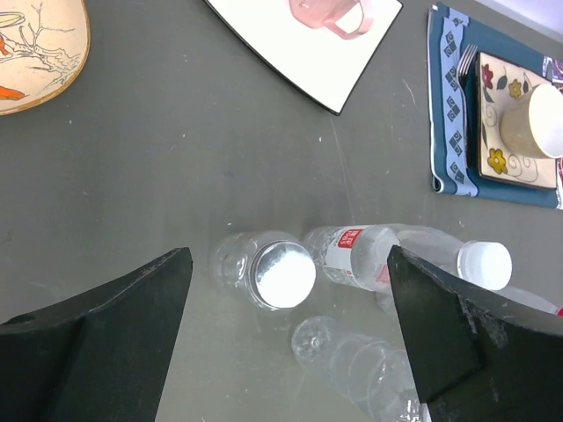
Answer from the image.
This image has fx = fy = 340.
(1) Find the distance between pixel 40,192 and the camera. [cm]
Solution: It's 30.9 cm away.
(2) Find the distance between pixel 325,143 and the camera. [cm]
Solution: It's 44.0 cm away.
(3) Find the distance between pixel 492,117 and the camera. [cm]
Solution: It's 56.3 cm away.
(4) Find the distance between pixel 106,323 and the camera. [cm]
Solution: It's 8.3 cm away.
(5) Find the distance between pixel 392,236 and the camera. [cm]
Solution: It's 28.9 cm away.
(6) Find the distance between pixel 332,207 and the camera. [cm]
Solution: It's 43.9 cm away.
